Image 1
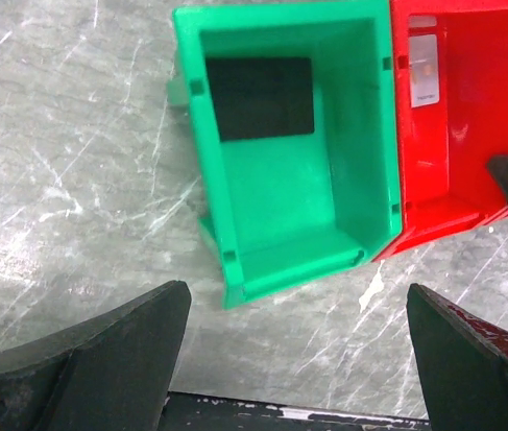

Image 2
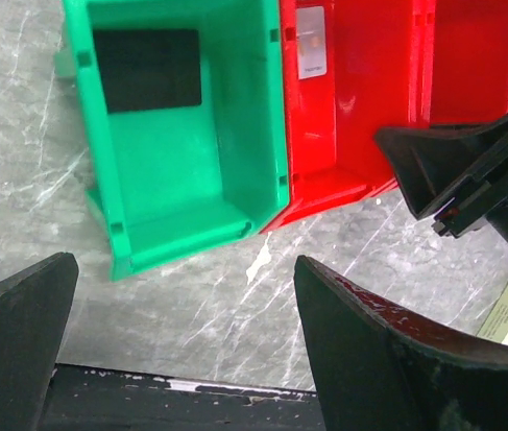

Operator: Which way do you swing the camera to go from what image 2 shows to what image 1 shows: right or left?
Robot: left
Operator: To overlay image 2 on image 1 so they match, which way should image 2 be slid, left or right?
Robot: right
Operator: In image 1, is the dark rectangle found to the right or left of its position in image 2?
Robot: right
